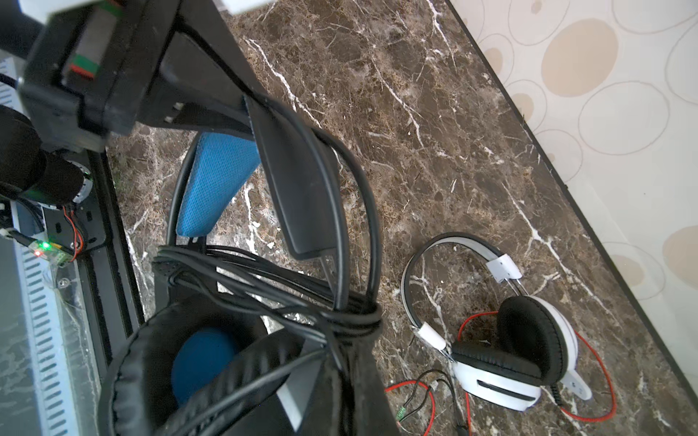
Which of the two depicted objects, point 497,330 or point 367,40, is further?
point 367,40

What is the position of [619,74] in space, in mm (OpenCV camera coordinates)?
(398, -193, 359)

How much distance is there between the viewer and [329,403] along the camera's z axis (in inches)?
2.52

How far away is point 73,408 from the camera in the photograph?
305mm

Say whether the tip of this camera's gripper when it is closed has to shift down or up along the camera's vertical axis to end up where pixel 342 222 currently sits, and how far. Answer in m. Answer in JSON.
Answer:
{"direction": "up", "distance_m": 0.047}

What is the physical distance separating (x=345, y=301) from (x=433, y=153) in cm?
39.5

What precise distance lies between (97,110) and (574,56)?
1.941 ft

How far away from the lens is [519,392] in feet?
0.883

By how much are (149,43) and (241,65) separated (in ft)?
0.145

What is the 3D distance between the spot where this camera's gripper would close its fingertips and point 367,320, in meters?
0.017

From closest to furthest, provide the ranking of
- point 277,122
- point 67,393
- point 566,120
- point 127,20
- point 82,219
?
point 127,20 < point 277,122 < point 67,393 < point 82,219 < point 566,120

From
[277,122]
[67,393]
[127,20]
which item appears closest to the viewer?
[127,20]

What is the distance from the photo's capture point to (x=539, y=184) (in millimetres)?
446

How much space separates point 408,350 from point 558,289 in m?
0.272

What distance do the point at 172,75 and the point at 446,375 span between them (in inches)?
16.97

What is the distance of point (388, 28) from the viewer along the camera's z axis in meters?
0.502

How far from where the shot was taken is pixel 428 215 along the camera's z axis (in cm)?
41.3

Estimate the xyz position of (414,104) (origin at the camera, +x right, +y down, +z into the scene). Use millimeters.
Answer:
(125, -195, 463)

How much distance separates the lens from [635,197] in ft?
1.282

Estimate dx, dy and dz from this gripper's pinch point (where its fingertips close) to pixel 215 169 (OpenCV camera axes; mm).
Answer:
(-95, -81, 81)

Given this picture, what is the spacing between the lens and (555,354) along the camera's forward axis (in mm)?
283

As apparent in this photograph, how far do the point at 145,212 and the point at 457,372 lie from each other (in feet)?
1.614

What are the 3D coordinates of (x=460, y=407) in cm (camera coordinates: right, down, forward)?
(15.9, 25.7, 34.8)

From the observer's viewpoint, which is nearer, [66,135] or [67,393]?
[66,135]

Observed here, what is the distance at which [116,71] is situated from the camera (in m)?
0.088

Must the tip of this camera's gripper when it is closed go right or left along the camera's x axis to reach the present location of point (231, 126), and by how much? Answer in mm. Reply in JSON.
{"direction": "left", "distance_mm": 72}

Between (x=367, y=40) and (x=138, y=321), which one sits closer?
(x=138, y=321)
